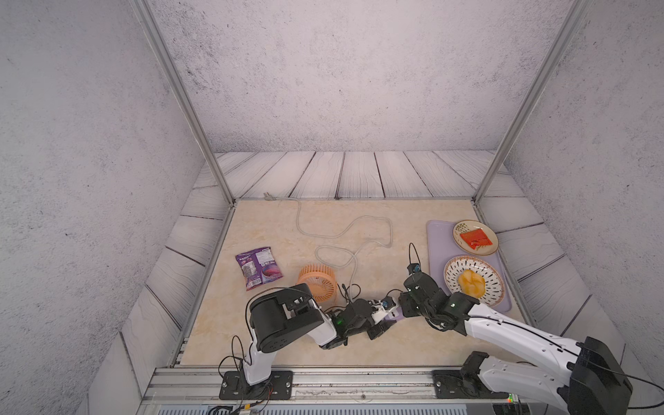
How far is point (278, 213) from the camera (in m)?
1.20
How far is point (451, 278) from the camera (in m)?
0.95
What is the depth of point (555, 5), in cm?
72.2
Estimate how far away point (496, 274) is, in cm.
93.9
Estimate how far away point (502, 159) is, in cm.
107.1
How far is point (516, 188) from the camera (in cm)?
99.5
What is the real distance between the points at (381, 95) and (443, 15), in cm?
26.8
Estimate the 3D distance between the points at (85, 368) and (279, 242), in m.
0.64
